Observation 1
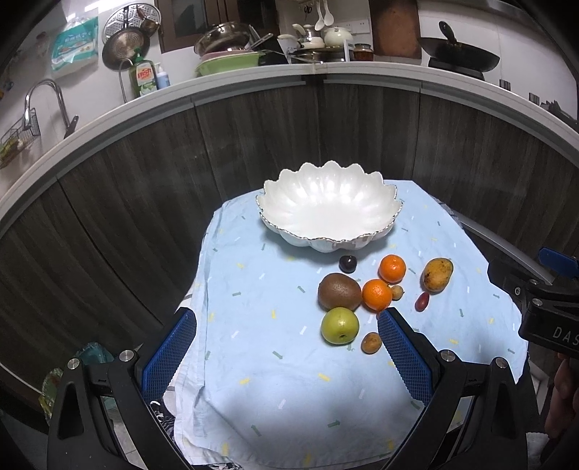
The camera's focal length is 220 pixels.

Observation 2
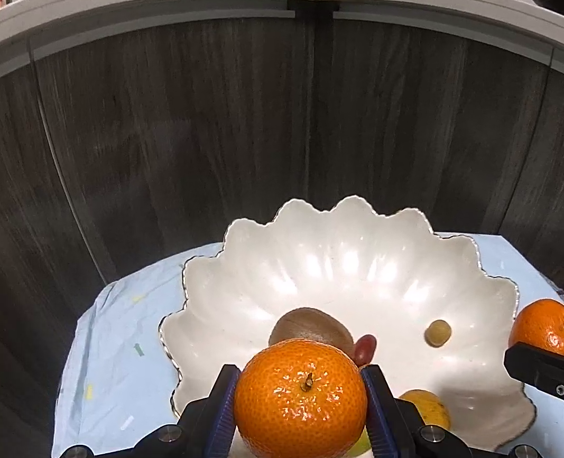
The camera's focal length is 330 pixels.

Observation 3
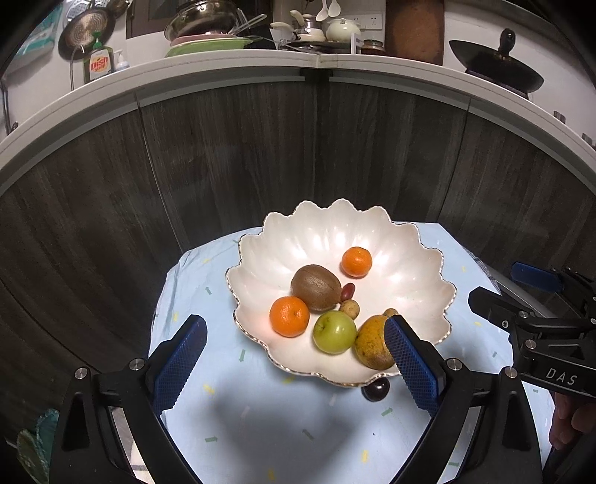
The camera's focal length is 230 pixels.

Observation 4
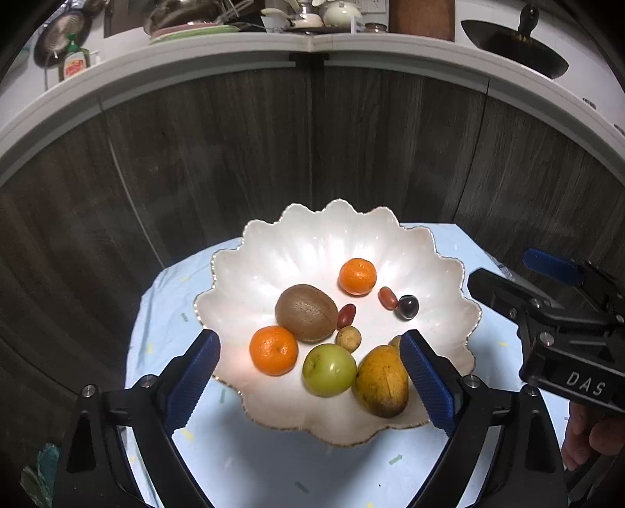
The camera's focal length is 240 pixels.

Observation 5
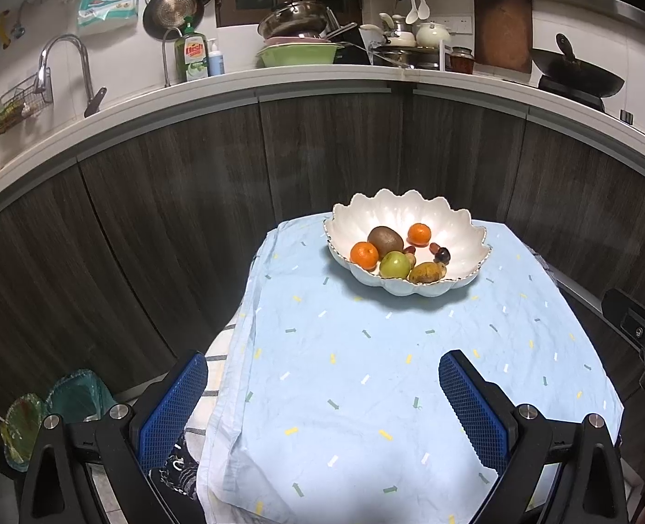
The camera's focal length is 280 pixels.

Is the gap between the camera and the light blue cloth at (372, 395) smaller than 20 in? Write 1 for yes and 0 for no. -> 1
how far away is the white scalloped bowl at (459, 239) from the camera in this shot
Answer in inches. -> 19.2 in.
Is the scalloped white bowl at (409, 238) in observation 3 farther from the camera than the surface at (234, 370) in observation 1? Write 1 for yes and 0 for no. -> 1
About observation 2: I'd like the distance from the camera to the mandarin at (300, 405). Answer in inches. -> 3.2 in.
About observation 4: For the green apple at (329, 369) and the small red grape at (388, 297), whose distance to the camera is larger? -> The small red grape.
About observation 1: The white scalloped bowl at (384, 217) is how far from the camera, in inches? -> 16.0 in.
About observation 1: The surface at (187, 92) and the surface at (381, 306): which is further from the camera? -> The surface at (187, 92).
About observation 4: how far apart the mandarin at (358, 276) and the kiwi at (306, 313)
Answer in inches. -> 3.2 in.
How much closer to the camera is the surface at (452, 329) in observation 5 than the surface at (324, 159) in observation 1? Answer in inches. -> 18.2 in.
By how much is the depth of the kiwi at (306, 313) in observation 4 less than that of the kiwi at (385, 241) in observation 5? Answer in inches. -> 9.3 in.
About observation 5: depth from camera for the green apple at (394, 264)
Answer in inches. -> 16.2 in.
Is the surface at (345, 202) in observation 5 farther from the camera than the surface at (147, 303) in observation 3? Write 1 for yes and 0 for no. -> 1
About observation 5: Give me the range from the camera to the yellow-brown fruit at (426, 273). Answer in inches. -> 15.1 in.
